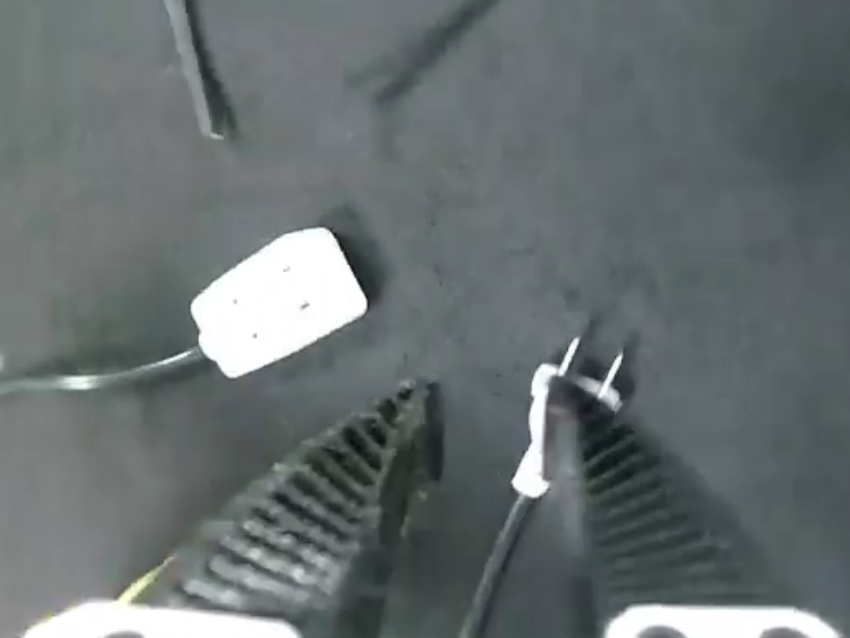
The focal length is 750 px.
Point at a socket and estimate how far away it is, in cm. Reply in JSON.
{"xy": [279, 300], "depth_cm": 23.3}
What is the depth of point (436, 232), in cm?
22.9
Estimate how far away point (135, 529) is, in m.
0.291
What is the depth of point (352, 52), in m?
0.228
